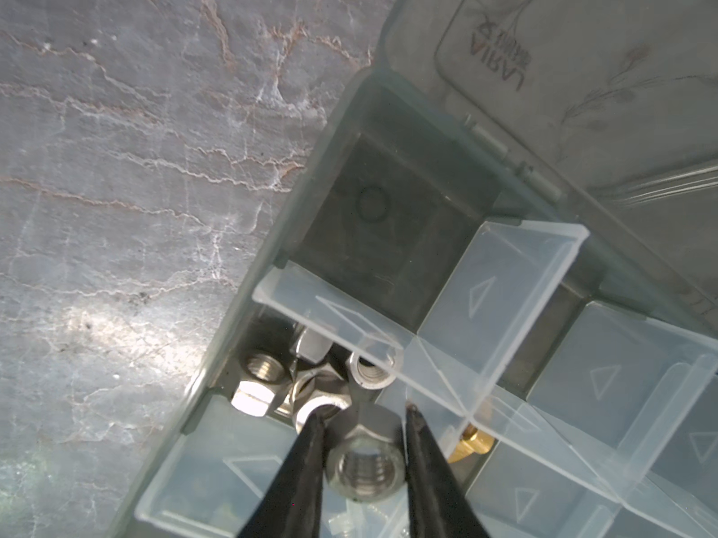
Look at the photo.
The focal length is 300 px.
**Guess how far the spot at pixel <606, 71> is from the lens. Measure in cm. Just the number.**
13.9

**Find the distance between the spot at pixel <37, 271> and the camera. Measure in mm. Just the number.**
120

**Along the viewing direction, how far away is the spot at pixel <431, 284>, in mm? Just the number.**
143

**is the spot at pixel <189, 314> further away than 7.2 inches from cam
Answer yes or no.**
no

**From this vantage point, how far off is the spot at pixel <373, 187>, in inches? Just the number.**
5.2

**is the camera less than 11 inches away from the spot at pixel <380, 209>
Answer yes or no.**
yes

